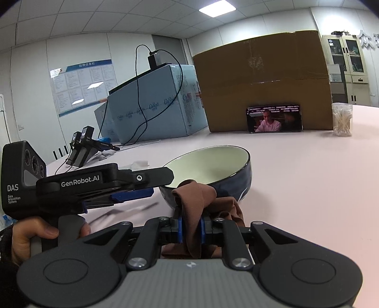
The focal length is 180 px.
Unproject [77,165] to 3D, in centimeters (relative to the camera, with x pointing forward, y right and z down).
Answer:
(68.5, -50.6, -1.6)

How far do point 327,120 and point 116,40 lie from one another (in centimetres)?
367.9

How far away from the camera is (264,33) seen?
2.849 m

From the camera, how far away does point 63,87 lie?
6.593 ft

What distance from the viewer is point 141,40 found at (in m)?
2.983

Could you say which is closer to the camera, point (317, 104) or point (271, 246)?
point (271, 246)

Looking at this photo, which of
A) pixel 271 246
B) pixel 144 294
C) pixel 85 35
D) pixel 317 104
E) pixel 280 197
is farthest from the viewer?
pixel 85 35

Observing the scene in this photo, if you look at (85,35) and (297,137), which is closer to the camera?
(297,137)

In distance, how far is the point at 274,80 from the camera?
0.412 meters

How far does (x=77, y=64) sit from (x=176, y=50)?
2.643m

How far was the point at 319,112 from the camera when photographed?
37.2 cm

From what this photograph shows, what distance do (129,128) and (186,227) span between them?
82.2 cm

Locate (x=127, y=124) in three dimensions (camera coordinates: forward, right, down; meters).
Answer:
(0.833, -0.317, -0.222)

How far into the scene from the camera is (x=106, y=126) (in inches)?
44.83

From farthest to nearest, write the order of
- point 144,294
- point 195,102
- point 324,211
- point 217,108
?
point 195,102
point 217,108
point 324,211
point 144,294

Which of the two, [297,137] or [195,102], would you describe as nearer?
[297,137]

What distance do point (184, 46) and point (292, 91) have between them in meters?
4.695

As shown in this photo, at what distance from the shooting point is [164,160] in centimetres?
44.9

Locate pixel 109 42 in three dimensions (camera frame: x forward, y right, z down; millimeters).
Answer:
(2438, -1526, -2376)

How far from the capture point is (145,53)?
3.123m

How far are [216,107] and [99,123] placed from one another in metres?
1.048

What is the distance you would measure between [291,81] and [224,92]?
219mm

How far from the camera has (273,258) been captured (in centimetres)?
5.5
